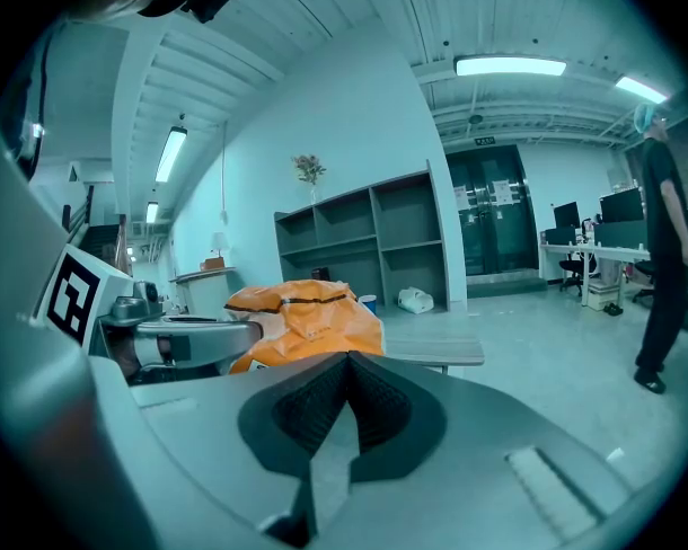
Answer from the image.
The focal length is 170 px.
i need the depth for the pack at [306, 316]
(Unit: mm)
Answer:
I'd say 146 millimeters.
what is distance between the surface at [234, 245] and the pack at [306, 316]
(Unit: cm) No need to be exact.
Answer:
177 centimeters
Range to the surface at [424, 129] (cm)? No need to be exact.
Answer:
Estimated at 62 centimeters.
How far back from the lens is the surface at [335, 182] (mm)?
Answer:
About 889 millimeters.
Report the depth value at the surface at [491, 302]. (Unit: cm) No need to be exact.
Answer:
222 centimeters, roughly.
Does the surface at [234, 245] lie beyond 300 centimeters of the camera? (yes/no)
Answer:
No
